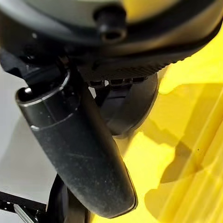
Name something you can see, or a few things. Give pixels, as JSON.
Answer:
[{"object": "yellow shelf", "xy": [202, 153]}]

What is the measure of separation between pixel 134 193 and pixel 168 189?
51mm

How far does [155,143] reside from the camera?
0.153m

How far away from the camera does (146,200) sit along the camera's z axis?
13.0cm

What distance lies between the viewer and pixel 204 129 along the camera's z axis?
0.120m

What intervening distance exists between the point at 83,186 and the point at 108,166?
0.052ft

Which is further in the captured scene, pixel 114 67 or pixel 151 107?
pixel 151 107

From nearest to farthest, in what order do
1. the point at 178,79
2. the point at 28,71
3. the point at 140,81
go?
the point at 28,71 → the point at 140,81 → the point at 178,79

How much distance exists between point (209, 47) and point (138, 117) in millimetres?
103

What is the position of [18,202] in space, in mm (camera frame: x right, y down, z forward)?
(-384, 376, 536)

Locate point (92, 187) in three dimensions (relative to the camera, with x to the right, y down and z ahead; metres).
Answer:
(-0.009, 0.036, 0.066)

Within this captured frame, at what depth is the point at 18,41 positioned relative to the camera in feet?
0.150

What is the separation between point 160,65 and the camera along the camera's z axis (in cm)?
7.0

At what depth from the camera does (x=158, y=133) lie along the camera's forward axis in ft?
0.514

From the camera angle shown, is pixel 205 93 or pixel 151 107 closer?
pixel 205 93

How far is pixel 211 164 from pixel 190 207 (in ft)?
0.115

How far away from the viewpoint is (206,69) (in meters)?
0.144

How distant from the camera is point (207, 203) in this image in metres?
0.098
